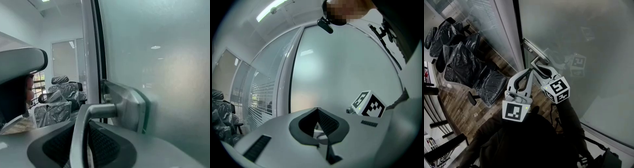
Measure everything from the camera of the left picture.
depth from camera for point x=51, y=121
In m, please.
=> 0.844 m.
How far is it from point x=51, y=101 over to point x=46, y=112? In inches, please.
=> 6.4 in.
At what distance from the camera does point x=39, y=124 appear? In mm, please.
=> 781 mm.
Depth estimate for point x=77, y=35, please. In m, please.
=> 2.676 m.
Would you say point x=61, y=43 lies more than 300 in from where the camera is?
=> No.
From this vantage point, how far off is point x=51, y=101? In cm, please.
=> 95.2 cm.
